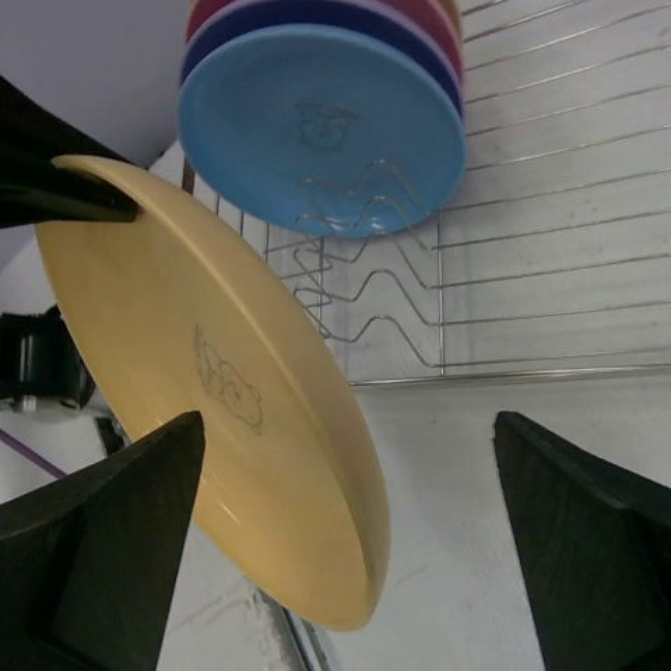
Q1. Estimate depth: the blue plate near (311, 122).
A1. I'd say 37.9 centimetres.

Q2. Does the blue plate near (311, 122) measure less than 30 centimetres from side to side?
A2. Yes.

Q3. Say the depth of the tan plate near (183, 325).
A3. 24.1 centimetres, roughly.

